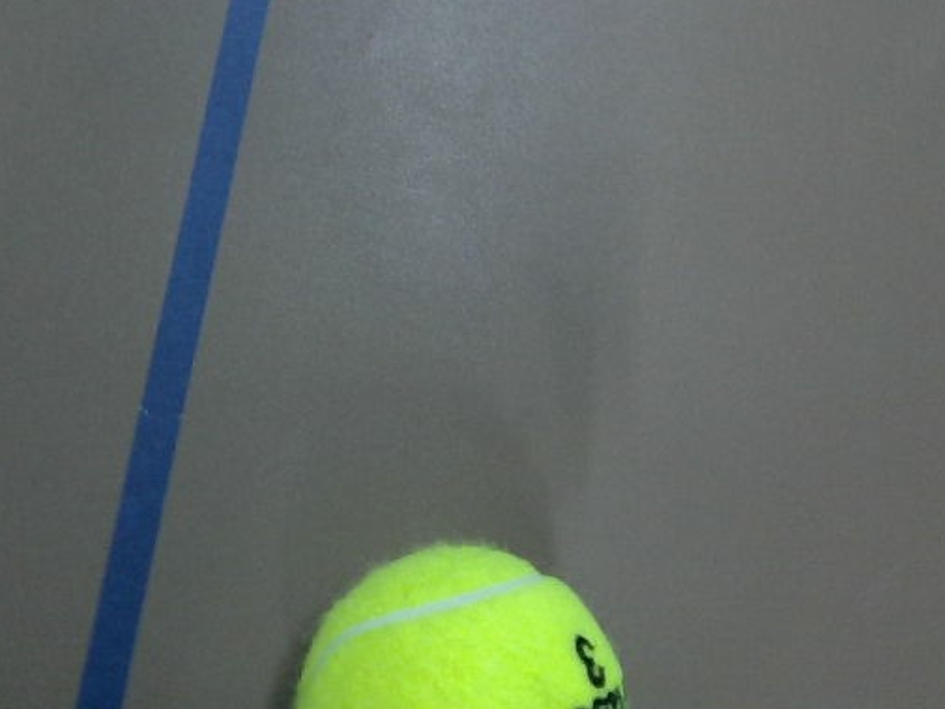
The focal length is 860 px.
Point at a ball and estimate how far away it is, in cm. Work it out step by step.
Pixel: (459, 635)
Endpoints: (317, 634), (603, 634)
Size in the image = 603 - 317 = 286 px
Physical size: about 5.9 cm
Depth = focal length * physical size / size in the image = 860 * 5.9 / 286 = 17.7 cm
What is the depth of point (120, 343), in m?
0.215
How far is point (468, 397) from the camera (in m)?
0.228
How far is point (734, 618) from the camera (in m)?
0.230
